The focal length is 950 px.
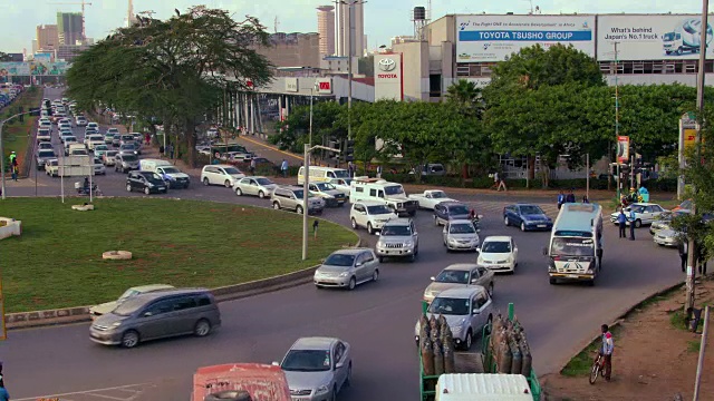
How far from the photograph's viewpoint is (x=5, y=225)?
4216 centimetres

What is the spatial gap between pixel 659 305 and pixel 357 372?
12.9m

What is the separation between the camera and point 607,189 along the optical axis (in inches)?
2554

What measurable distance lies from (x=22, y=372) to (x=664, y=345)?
16734 millimetres

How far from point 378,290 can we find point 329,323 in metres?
5.60

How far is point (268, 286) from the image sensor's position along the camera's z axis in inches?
1314

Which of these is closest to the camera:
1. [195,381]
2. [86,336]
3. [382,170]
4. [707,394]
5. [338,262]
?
[195,381]

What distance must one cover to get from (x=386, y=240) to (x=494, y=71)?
38.9m

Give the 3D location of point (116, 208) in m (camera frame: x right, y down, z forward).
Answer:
(-13.19, 0.46, 51.84)

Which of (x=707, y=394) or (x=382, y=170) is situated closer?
(x=707, y=394)

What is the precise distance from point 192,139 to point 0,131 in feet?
74.3

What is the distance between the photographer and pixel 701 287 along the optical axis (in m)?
33.8

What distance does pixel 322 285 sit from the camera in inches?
1304

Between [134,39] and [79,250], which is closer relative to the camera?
[79,250]

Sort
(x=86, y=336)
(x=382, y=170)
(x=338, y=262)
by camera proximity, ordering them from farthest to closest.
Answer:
(x=382, y=170) > (x=338, y=262) > (x=86, y=336)

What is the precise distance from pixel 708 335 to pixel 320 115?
5413 centimetres

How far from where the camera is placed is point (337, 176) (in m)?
59.4

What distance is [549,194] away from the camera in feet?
207

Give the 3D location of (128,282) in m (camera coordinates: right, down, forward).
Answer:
(-7.95, 2.86, 32.94)

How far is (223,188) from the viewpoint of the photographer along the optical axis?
63.7 meters

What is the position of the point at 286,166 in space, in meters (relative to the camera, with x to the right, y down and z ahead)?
(-5.30, -2.54, 70.69)

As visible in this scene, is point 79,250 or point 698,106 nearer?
point 698,106

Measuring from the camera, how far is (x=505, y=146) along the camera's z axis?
64250 millimetres
